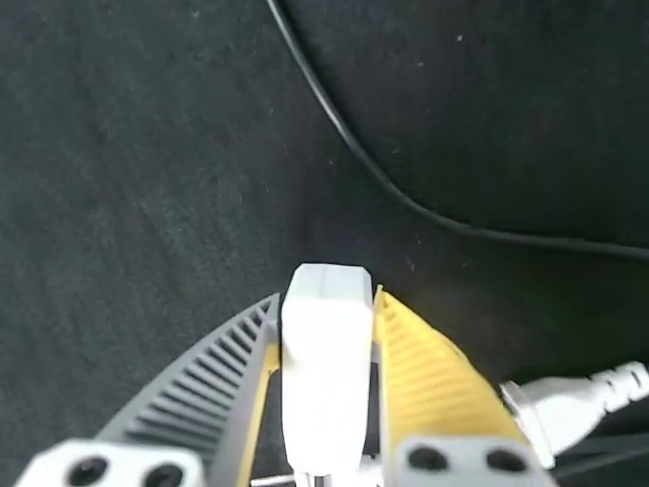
How distant is the point at x=619, y=416 from the white socket block near x=325, y=335? Reply in plain English.
Answer:
The distance is about 9.3 centimetres.
Give me the depth of the point at x=614, y=441. Reply in plain English.
Answer:
Depth: 13.4 centimetres.
Give me the depth of the white socket block near x=325, y=335. Reply in plain English.
Answer:
10.9 centimetres.
